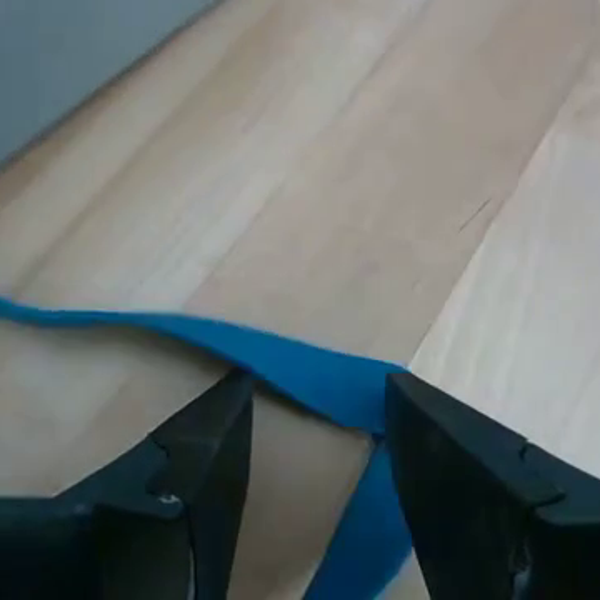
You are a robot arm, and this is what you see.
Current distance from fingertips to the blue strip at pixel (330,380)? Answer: About 0.3in
